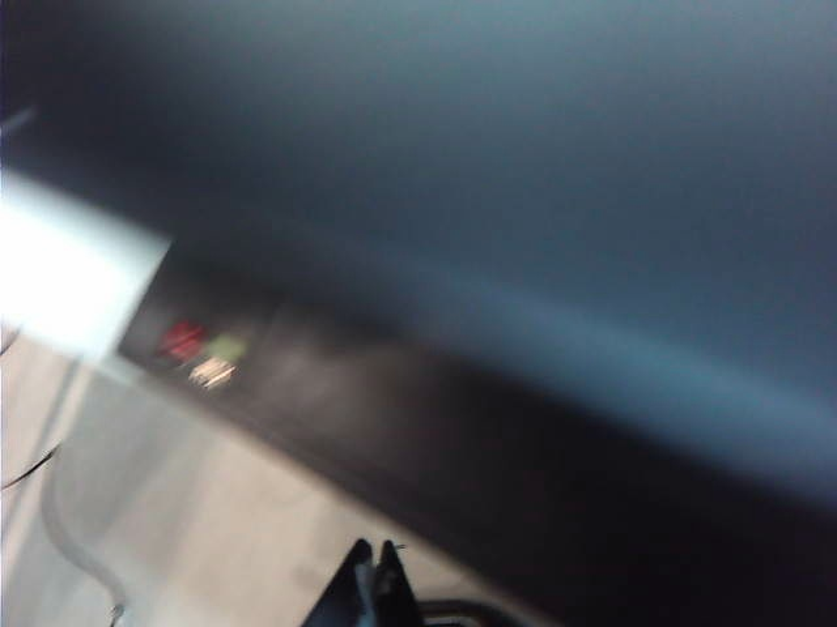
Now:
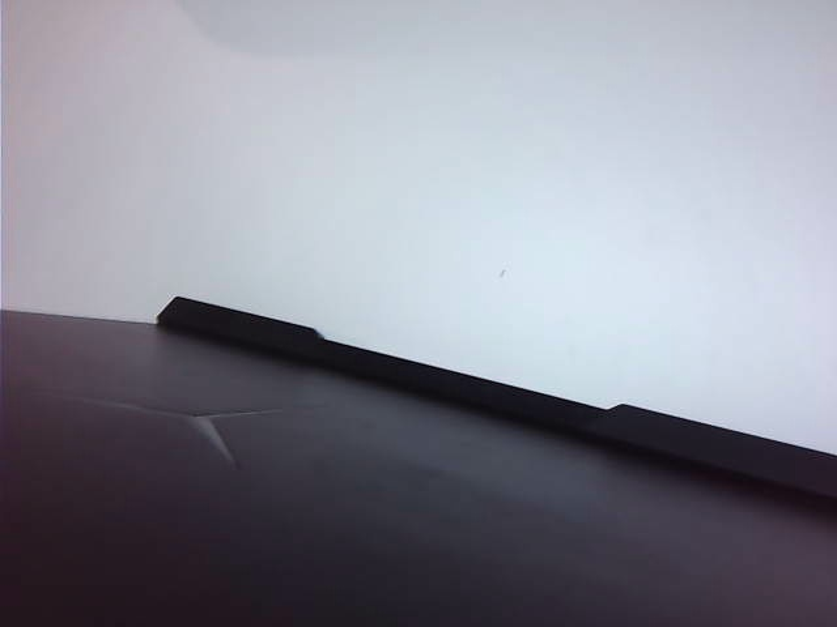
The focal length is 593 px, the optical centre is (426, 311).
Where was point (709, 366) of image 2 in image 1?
out of view
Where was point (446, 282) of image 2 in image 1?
out of view
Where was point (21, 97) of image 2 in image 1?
out of view
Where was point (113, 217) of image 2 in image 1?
out of view
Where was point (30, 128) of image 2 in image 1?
out of view
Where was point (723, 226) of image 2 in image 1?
out of view
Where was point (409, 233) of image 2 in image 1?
out of view
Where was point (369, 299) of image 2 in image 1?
out of view
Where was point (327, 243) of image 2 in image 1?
out of view
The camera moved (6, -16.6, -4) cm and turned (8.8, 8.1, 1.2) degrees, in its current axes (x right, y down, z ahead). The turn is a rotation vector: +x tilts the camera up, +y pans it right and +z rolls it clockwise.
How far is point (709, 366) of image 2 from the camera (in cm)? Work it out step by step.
Match in image 1: out of view, so can't triangulate
Depth ≈ 26.8 cm
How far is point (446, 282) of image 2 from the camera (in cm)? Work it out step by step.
Match in image 1: out of view, so can't triangulate
Depth ≈ 32.8 cm
